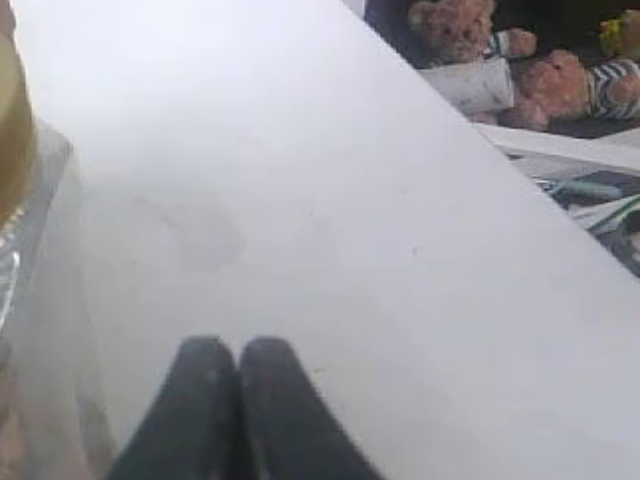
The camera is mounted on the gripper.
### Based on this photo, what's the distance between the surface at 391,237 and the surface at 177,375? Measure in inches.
11.8

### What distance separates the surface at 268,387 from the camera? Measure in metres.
0.103

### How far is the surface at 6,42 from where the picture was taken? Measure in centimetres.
19.7

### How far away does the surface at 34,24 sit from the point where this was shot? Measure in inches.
21.3

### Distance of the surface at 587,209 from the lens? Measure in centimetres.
123.4

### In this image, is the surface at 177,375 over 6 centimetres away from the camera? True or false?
true

